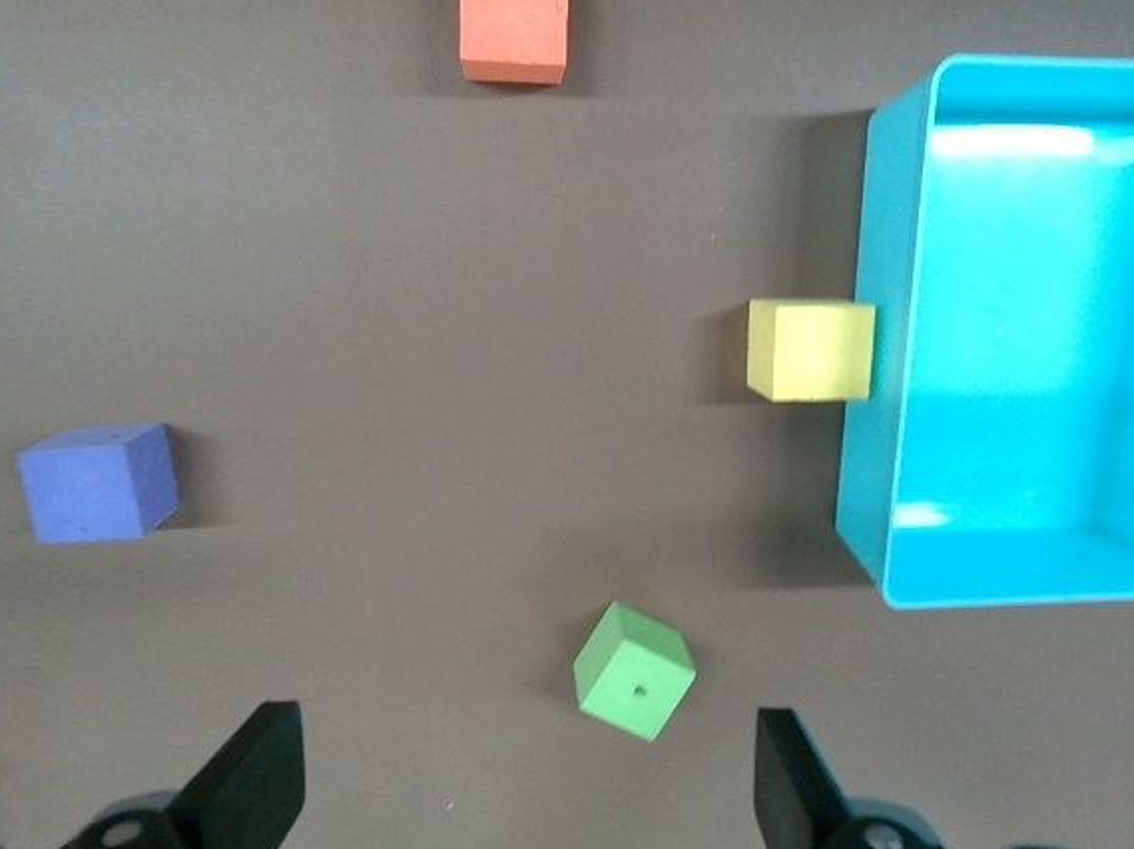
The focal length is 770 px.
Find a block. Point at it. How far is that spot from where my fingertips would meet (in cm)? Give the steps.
Where the fingertips would meet: pixel (536, 724), depth ~ 16.4 cm
Block: pixel (632, 670), depth ~ 51.8 cm
Ahead = object depth - fingertip depth = 51.8 - 16.4 = 35.4 cm
Right of the fingertips ~ 4.1 cm
Down from the fingertips ~ 9.3 cm
Straight-line distance = sqrt(ahead**2 + right**2 + down**2) = sqrt(35.4**2 + 4.1**2 + 9.3**2) = 36.8 cm
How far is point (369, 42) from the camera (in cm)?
46.6
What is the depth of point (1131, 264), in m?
0.539
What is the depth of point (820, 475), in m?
0.564
